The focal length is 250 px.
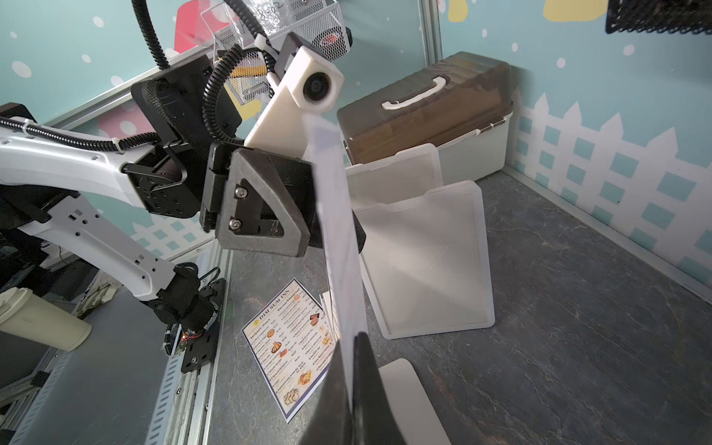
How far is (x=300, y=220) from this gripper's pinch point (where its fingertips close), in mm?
74

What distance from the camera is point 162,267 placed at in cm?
45.1

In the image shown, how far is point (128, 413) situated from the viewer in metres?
0.483

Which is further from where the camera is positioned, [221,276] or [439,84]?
[221,276]

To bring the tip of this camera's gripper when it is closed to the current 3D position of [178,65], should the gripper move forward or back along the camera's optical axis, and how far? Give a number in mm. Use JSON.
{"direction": "forward", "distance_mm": 107}

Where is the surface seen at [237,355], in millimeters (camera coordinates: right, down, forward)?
(-222, 256, 489)

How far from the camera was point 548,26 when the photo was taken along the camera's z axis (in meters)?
0.398

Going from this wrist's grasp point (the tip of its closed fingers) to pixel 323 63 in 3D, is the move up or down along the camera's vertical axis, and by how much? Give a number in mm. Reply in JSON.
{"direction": "up", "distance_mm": 144}

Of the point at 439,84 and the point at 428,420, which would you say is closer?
the point at 428,420

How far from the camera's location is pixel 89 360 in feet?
2.028

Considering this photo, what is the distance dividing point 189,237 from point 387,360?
711mm

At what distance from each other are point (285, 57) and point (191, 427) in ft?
1.822

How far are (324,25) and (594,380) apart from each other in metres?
0.648

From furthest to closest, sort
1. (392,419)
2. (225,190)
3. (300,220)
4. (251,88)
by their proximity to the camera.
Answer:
(251,88)
(225,190)
(300,220)
(392,419)

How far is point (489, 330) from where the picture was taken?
0.370 m

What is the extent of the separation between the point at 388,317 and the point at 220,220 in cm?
29.6

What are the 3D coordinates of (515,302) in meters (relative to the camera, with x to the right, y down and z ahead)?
(0.255, 0.124, 0.384)

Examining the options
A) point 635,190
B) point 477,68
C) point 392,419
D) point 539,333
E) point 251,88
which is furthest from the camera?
point 251,88

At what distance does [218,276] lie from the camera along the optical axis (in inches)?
26.38

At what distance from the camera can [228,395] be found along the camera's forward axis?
439mm

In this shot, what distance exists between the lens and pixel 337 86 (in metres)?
0.180

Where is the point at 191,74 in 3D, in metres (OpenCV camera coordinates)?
(-0.132, -0.109, 0.207)

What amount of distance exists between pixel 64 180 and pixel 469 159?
634mm

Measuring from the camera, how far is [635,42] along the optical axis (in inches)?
12.22

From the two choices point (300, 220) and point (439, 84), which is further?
point (439, 84)

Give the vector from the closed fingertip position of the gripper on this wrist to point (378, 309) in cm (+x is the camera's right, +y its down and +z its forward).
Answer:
(4.2, 8.1, 28.2)

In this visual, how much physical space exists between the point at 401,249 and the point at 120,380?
0.677 m
